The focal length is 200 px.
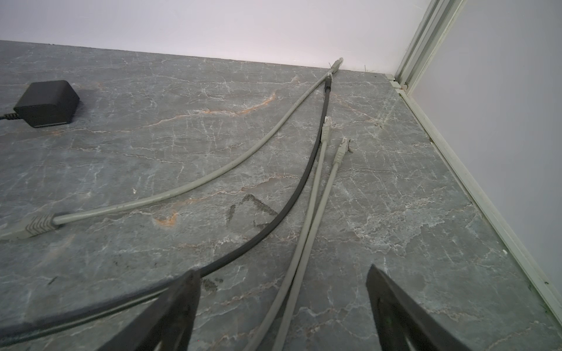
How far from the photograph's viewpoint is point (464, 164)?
269 mm

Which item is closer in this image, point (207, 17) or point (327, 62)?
point (207, 17)

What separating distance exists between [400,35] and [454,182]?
0.959 feet

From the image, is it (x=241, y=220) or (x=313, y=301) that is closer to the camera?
(x=313, y=301)

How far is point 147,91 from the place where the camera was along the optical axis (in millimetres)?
284

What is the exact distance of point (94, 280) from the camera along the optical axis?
141 millimetres

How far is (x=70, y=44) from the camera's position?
1.156 ft

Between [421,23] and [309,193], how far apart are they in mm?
385

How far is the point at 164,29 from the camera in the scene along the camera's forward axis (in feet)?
1.141

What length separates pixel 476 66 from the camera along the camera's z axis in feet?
0.923

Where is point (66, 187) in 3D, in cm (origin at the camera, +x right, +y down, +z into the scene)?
(-20.2, 1.6, 18.2)

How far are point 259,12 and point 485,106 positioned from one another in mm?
365

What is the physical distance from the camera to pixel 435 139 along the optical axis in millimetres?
281

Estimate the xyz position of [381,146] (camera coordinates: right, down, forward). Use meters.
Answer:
(0.126, -0.026, 0.255)

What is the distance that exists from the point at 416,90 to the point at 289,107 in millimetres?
276

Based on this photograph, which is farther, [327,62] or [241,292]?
[327,62]

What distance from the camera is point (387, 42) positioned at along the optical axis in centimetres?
38.1
